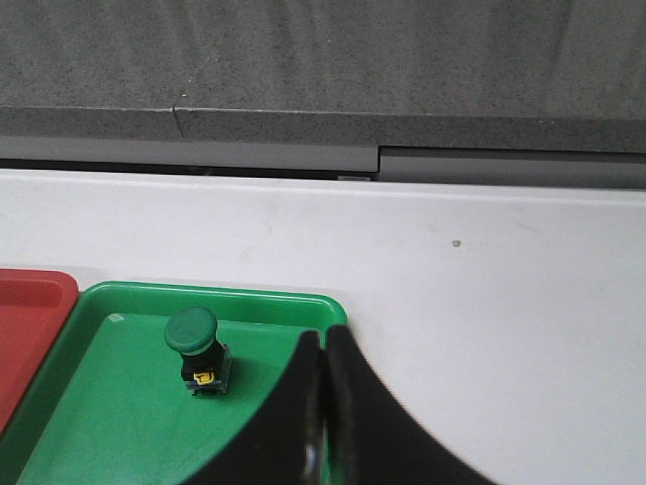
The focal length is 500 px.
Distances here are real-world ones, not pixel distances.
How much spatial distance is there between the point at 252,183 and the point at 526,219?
31.4cm

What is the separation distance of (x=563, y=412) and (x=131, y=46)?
2.109 ft

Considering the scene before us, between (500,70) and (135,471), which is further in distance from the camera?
(500,70)

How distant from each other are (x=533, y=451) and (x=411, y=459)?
0.363 m

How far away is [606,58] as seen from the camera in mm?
569

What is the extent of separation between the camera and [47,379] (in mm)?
406

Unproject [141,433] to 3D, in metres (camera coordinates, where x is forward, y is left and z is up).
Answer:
(0.396, 0.140, -0.160)

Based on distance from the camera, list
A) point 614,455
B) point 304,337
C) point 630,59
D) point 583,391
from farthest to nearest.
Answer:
point 630,59 > point 583,391 > point 614,455 > point 304,337

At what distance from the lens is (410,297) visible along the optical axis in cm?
47.3

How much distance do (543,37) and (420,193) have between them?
0.825 feet

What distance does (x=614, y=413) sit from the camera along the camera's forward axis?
385 mm

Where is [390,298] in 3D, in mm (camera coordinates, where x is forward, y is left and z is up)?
(473, -67, -65)

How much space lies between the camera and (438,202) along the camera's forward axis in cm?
56.1

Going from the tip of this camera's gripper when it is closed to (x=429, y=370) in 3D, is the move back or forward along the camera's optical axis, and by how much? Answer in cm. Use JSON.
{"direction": "forward", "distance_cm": 30.3}

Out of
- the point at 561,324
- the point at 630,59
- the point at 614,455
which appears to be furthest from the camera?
the point at 630,59

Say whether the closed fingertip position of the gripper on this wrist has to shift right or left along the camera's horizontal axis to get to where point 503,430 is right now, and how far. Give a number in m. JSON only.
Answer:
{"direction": "right", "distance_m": 0.137}

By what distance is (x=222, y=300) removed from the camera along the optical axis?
0.455 meters

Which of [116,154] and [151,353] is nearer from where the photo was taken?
[151,353]

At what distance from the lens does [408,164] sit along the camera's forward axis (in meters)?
0.580

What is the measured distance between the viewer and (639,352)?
42.0 cm

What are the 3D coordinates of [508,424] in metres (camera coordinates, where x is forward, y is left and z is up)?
(0.385, -0.145, -0.149)

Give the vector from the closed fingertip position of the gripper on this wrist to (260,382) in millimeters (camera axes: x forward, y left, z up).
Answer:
(304, 53, -96)

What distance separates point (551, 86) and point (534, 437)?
356mm

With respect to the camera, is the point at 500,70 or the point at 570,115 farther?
the point at 500,70

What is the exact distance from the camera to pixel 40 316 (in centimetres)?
48.0

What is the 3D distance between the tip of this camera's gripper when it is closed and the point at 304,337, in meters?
0.014

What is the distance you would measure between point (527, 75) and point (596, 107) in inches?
3.36
